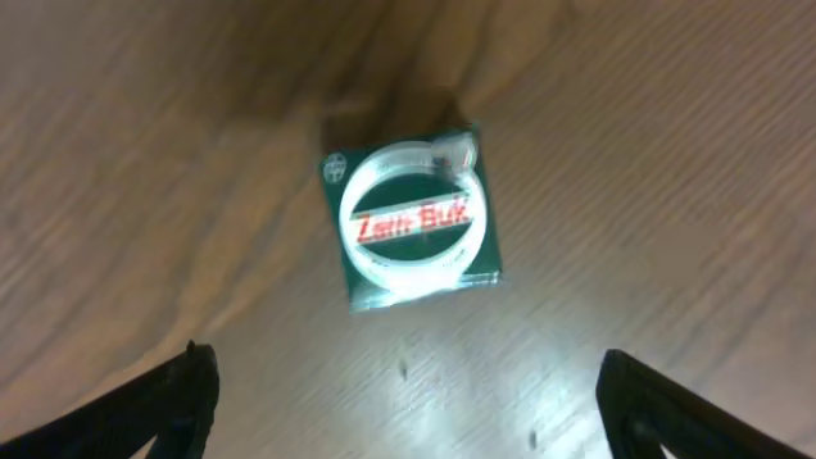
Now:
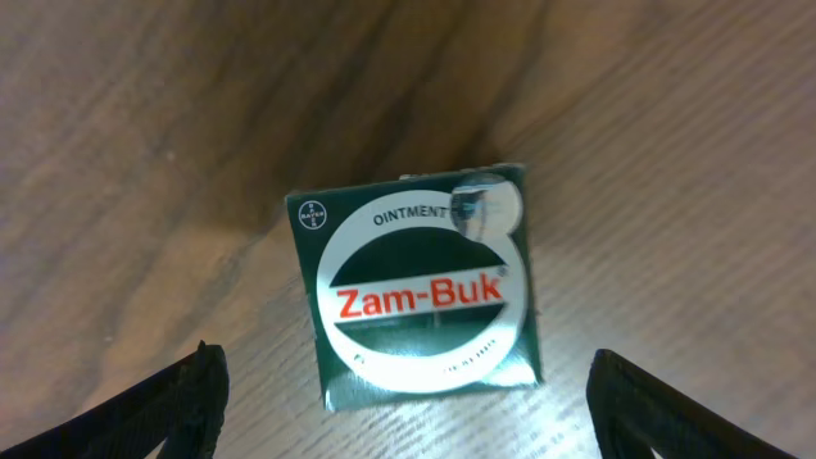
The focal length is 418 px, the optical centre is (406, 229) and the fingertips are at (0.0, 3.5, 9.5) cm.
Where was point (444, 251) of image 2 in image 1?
[427, 186]
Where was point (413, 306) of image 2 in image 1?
[408, 226]
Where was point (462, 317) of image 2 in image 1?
[442, 232]
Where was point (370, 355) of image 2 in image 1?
[380, 265]
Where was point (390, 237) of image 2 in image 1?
[390, 179]
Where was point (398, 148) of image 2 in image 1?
[392, 120]
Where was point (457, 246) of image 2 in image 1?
[436, 182]
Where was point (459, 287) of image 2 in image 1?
[439, 214]
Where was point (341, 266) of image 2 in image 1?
[358, 201]
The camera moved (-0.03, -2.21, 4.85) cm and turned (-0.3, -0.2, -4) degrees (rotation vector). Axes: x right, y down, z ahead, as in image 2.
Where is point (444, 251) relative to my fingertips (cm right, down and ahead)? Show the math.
Match in image 1: (427, 186)
Lens distortion: small
Without the rotation = (427, 186) rotated by (0.3, 0.2, 4) degrees = (432, 185)
Shift in y = 185 − 251 = -66 px
Pixels from centre = 185 − 229 = -44 px
Depth = (focal length × move down − pixels from centre × move ahead) ÷ shift = (418 × (-2.21) − (-44) × 4.85) ÷ (-66) = (-923.78 − (-213.4)) ÷ (-66) = -710.38 ÷ (-66) = 10.8 cm
Right of the camera = (x − centre x) × depth ÷ focal length = (444 − 406) × 10.8 ÷ 418 = 1.0 cm
Down from the camera = (y − centre y) × depth ÷ focal length = (251 − 229) × 10.8 ÷ 418 = 0.6 cm
Offset = (right, down, depth) − fingertips = (1.0, 0.6, 10.8) − (0.0, 3.5, 9.5) = (1.0, -2.9, 1.3) cm
If I closed now, would that point be between the fingertips? no
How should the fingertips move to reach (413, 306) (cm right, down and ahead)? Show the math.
Match in image 1: (408, 226)
Lens distortion: small
Without the rotation = (408, 226) rotated by (0.3, 0.2, 4) degrees = (410, 224)
Shift in y = 224 − 306 = -82 px
Pixels from centre = 224 − 229 = -5 px
Depth = (focal length × move down − pixels from centre × move ahead) ÷ shift = (418 × (-2.21) − (-5) × 4.85) ÷ (-82) = (-923.78 − (-24.25)) ÷ (-82) = -899.53 ÷ (-82) = 11.0 cm
Right of the camera = (x − centre x) × depth ÷ focal length = (413 − 406) × 11.0 ÷ 418 = 0.2 cm
Down from the camera = (y − centre y) × depth ÷ focal length = (306 − 229) × 11.0 ÷ 418 = 2.0 cm
Offset = (right, down, depth) − fingertips = (0.2, 2.0, 11.0) − (0.0, 3.5, 9.5) = (0.2, -1.5, 1.5) cm
If I closed now, would that point be between the fingertips? no
